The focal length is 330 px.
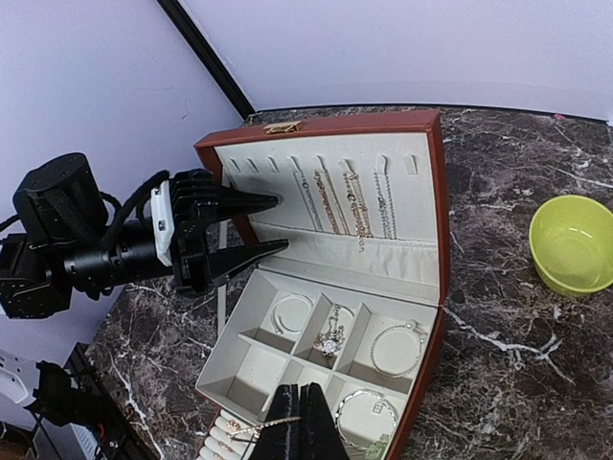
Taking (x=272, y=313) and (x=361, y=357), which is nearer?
(x=361, y=357)

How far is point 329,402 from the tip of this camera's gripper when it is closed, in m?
0.250

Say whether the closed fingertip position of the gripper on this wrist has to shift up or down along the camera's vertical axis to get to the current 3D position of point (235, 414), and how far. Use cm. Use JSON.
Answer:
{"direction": "down", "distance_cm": 14.0}

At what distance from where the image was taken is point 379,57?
1.728 feet

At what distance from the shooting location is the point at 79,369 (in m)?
0.542

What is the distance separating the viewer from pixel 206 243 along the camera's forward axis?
0.858ft

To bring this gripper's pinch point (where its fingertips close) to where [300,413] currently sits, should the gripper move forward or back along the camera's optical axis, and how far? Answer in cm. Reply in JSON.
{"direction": "back", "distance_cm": 1.8}

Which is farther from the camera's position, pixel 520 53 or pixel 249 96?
pixel 249 96

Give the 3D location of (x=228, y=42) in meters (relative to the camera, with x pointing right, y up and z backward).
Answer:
(-0.162, 0.440, -0.672)

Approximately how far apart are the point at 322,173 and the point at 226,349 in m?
0.237

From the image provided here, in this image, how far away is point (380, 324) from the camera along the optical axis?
0.348 m

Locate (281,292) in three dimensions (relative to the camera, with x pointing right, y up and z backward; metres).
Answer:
(-0.023, -0.083, -0.438)

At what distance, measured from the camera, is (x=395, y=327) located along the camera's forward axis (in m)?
0.335

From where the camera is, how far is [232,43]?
2.196 feet

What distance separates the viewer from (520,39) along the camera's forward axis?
1.160 ft

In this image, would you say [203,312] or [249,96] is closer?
[203,312]

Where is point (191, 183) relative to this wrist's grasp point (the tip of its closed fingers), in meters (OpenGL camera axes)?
(-0.066, 0.081, -0.100)

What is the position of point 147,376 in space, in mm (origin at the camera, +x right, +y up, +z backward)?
(-243, -234, -457)

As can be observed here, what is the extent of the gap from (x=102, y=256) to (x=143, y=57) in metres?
0.577

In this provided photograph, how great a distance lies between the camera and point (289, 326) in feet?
1.315

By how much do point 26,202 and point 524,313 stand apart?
18.47 inches

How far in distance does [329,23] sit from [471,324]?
1.751 feet

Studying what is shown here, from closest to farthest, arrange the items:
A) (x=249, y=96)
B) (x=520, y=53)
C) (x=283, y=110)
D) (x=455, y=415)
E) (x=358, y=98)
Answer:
(x=455, y=415) → (x=520, y=53) → (x=358, y=98) → (x=283, y=110) → (x=249, y=96)

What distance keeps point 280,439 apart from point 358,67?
0.635 metres

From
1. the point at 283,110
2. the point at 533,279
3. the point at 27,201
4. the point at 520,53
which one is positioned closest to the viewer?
the point at 27,201

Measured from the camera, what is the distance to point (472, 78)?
460 millimetres

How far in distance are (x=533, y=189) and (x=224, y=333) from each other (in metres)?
0.428
